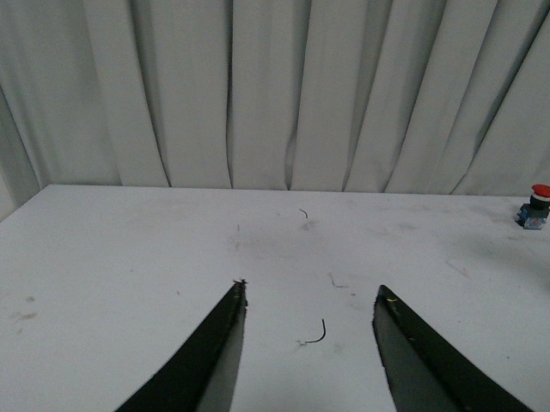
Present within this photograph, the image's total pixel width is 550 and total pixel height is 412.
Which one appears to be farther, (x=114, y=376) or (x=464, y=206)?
(x=464, y=206)

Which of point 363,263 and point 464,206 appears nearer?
point 363,263

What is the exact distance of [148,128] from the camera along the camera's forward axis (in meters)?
0.597

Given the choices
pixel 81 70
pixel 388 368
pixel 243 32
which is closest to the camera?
pixel 388 368

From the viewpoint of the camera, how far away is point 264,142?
0.619 m

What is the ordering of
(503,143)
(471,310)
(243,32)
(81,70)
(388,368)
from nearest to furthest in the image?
(388,368) → (471,310) → (243,32) → (81,70) → (503,143)

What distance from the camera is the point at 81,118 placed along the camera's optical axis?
59.3 centimetres

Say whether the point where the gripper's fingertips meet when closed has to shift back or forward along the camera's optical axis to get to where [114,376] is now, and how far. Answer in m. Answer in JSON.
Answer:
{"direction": "forward", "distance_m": 0.239}

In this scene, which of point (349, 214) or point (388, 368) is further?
point (349, 214)

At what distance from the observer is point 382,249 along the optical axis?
54.4cm

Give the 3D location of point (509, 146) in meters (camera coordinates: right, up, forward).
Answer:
(0.434, 0.120, 0.630)

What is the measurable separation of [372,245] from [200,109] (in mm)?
364

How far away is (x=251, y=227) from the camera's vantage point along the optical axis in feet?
1.906

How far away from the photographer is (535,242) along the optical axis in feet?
1.878

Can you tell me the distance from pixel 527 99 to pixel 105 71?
692 mm

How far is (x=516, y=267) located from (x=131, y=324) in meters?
0.550

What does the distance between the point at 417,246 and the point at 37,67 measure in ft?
2.196

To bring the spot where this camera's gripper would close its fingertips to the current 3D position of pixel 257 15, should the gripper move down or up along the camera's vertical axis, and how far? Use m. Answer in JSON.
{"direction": "up", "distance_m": 0.303}

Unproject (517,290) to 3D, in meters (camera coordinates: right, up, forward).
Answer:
(0.337, -0.111, 0.471)

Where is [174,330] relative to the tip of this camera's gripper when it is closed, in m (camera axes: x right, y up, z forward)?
(-0.125, -0.117, 0.290)

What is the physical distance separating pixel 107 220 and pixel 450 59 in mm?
613

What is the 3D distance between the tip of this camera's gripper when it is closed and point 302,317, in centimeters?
33.4

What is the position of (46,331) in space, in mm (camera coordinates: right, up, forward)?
(-258, -137, 383)

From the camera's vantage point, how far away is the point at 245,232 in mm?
568

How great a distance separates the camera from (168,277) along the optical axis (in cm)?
46.9

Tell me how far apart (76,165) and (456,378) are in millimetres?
732

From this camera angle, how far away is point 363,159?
2.113ft
